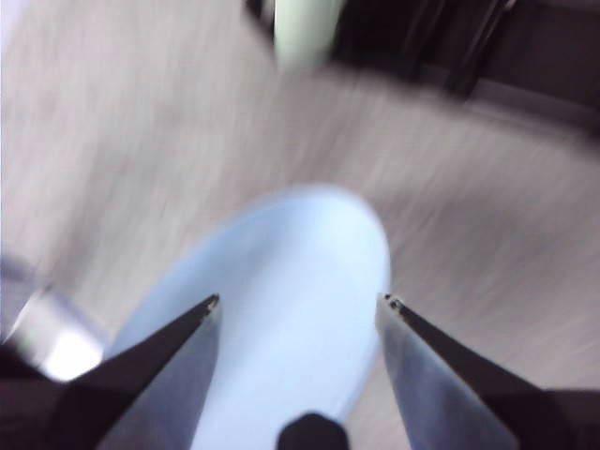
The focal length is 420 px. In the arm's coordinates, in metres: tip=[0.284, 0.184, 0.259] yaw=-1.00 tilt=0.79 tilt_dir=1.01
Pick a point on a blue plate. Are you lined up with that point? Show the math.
Blue plate: at (292, 254)
Where the gripper would land if lowered vertically: (422, 344)
Offset right in the image ≈ -0.079 m
Offset up in the image ≈ 0.062 m
Image right, in the arm's axes = (cos(yaw), sin(yaw)) = (cos(-1.00), sin(-1.00)) = (0.540, -0.841)
Image up, in the arm's axes = (-sin(yaw), cos(yaw)) = (0.841, 0.540)
Move = offset right · image right + offset up · image up = -0.079 · (0.540, -0.841) + 0.062 · (0.841, 0.540) = (0.009, 0.100) m
Goal = tip + move = (0.284, 0.184) + (0.009, 0.100) = (0.293, 0.284) m
Distance to move = √(0.009² + 0.100²) = 0.100 m
Lined up (within 0.02 m)? 0.100 ≥ 0.02, so no
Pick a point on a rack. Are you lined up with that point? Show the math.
Rack: at (525, 48)
Where the gripper would land if lowered vertically: (422, 344)
Offset right in the image ≈ 0.105 m
Offset up in the image ≈ 0.233 m
Image right, in the arm's axes = (cos(yaw), sin(yaw)) = (cos(-1.00), sin(-1.00)) = (0.540, -0.841)
Image up, in the arm's axes = (-sin(yaw), cos(yaw)) = (0.841, 0.540)
Move = offset right · image right + offset up · image up = 0.105 · (0.540, -0.841) + 0.233 · (0.841, 0.540) = (0.253, 0.038) m
Goal = tip + move = (0.284, 0.184) + (0.253, 0.038) = (0.537, 0.222) m
Distance to move = √(0.253² + 0.038²) = 0.256 m
Lined up (within 0.02 m)? 0.256 ≥ 0.02, so no
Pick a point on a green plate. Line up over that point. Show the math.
Green plate: at (305, 32)
Where the gripper would land if lowered vertically: (422, 344)
Offset right in the image ≈ -0.054 m
Offset up in the image ≈ 0.228 m
Image right, in the arm's axes = (cos(yaw), sin(yaw)) = (cos(-1.00), sin(-1.00)) = (0.540, -0.841)
Image up, in the arm's axes = (-sin(yaw), cos(yaw)) = (0.841, 0.540)
Move = offset right · image right + offset up · image up = -0.054 · (0.540, -0.841) + 0.228 · (0.841, 0.540) = (0.163, 0.169) m
Goal = tip + move = (0.284, 0.184) + (0.163, 0.169) = (0.447, 0.353) m
Distance to move = √(0.163² + 0.169²) = 0.235 m
Lined up to begin with (within 0.02 m)? 0.235 ≥ 0.02, so no
